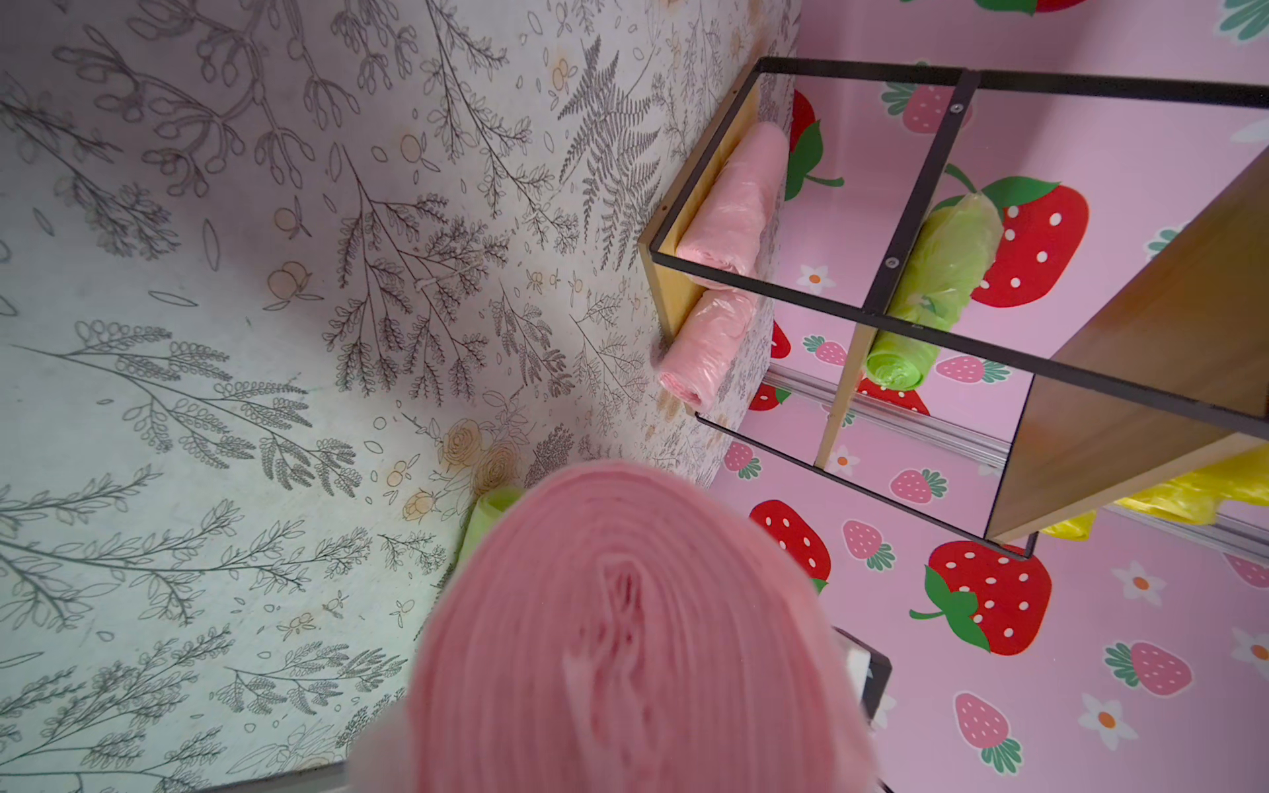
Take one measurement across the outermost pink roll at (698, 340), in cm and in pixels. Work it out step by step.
Physical size ≈ 5.7 cm
Opposite edges: (679, 332), (734, 357)
Size in the image = √((734 − 679)² + (357 − 332)²) = 60 px
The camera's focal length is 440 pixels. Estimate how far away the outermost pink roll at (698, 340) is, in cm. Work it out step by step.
Depth = focal length × physical size / size in the image = 440 × 5.7 / 60 = 41.8 cm
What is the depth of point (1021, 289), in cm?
56.6
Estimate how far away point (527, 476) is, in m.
0.32
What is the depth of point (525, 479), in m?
0.32
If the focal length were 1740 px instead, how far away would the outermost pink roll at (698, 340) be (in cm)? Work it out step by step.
Depth = focal length × physical size / size in the image = 1740 × 5.7 / 60 = 165.3 cm
